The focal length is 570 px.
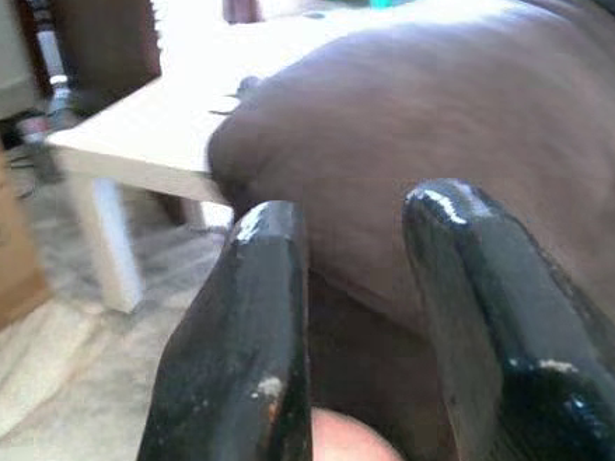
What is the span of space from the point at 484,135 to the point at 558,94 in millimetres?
137

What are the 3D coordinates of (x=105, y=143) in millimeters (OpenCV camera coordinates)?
(-298, -129, 829)

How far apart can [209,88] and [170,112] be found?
112 millimetres

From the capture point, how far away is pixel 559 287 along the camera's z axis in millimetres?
66

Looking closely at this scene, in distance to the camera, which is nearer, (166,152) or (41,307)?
(166,152)

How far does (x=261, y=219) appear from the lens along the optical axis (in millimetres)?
82

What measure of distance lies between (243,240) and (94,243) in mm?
948

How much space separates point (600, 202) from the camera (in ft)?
1.37

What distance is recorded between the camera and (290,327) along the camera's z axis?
0.210 feet

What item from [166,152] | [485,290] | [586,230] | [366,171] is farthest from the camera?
[166,152]

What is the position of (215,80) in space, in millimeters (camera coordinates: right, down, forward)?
(-169, -274, 1027)

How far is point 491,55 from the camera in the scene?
423 millimetres

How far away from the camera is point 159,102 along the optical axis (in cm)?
94.4

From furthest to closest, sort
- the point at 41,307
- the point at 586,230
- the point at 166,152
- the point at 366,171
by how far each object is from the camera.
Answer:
1. the point at 41,307
2. the point at 166,152
3. the point at 586,230
4. the point at 366,171

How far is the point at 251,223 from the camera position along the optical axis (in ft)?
0.27

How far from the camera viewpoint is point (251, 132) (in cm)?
36.3

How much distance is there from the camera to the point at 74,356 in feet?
3.16

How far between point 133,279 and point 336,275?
0.74 m

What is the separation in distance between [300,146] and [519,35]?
259 mm

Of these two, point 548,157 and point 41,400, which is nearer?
point 548,157

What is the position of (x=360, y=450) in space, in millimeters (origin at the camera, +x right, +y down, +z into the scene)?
(41, 170, 435)

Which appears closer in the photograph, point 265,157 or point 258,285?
point 258,285

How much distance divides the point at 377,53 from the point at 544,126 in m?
0.12
